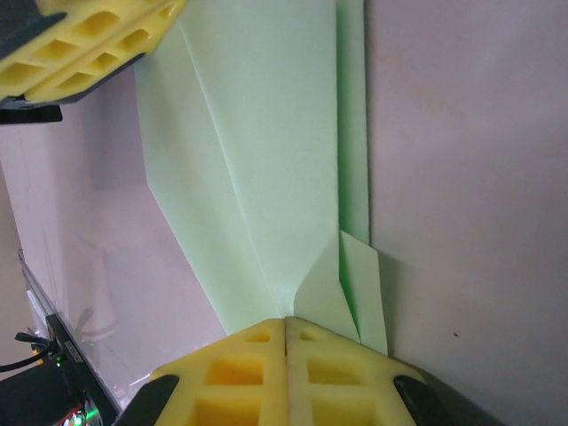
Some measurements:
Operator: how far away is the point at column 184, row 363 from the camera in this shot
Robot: It's about 6.9 centimetres away.
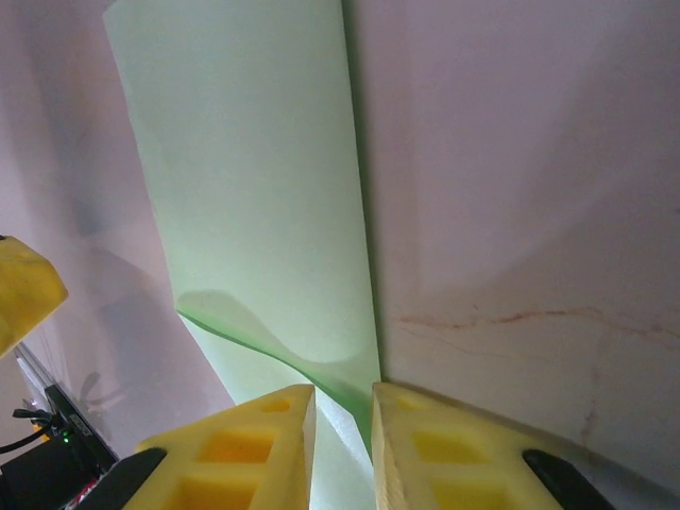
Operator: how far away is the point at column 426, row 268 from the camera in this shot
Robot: It's about 7.9 centimetres away.
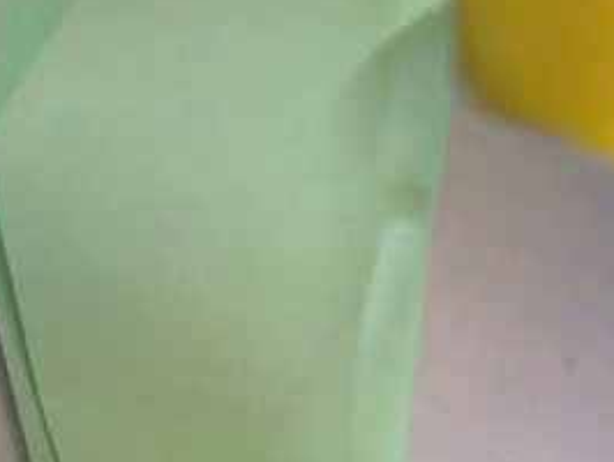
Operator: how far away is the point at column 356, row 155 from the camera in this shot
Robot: It's about 9.6 centimetres away.
